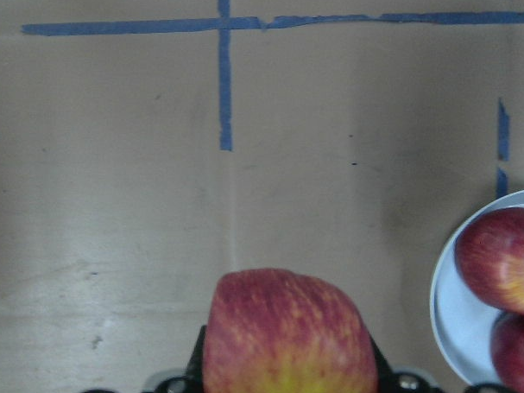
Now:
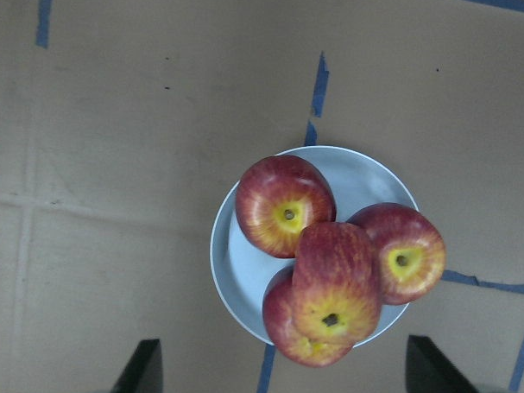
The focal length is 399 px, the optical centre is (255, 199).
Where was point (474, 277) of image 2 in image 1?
out of view
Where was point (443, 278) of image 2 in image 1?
out of view
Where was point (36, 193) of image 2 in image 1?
hidden
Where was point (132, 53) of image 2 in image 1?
[315, 139]
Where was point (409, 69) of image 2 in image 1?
out of view
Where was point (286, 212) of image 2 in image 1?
out of view
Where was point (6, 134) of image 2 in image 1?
[202, 241]
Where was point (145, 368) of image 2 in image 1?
on the gripper
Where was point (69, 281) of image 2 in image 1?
hidden
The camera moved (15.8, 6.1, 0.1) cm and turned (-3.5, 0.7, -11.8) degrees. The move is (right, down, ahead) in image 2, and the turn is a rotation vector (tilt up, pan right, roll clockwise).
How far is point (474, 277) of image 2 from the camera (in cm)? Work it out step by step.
Same point in image 1: out of view, so can't triangulate
Depth ≈ 35.8 cm
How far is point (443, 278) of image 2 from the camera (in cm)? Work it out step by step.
Same point in image 1: out of view, so can't triangulate
Depth ≈ 35.7 cm
